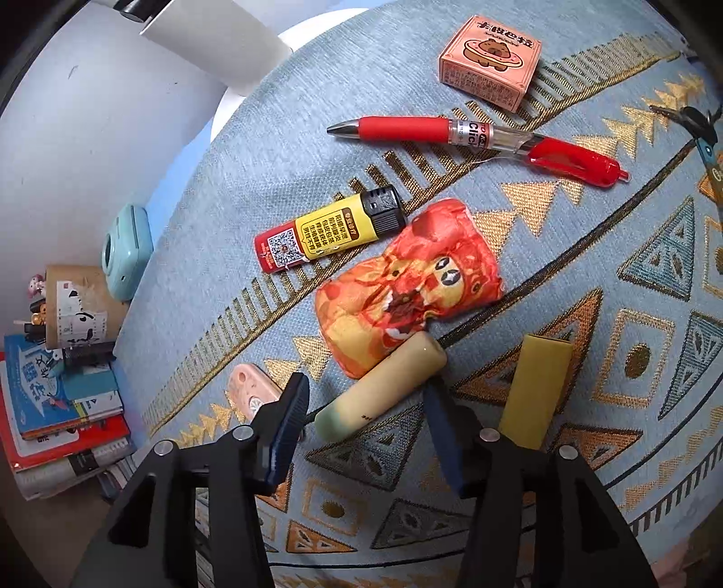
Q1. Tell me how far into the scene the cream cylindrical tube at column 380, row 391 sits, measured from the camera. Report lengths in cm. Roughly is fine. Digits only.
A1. 12

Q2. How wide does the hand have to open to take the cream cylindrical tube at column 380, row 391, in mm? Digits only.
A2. 19

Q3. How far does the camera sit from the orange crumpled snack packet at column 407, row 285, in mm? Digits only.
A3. 111

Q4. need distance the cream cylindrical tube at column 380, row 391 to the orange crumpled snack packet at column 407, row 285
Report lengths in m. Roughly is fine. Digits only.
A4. 0.05

